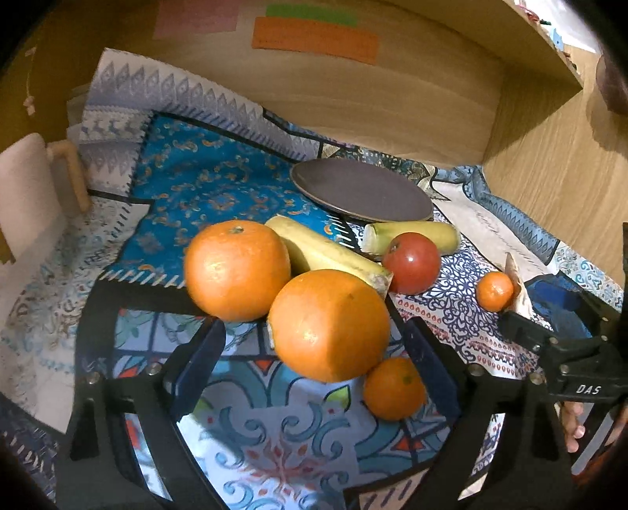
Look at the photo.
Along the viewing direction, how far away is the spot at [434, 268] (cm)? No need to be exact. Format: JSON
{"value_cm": 17}
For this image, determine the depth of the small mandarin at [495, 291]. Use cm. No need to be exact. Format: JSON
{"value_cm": 16}
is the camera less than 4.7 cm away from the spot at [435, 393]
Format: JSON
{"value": false}
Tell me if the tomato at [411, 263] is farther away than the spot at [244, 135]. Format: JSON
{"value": false}
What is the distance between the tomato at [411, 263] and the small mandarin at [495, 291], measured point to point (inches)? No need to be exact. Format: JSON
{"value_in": 3}
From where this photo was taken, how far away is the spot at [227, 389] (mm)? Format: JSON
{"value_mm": 102}
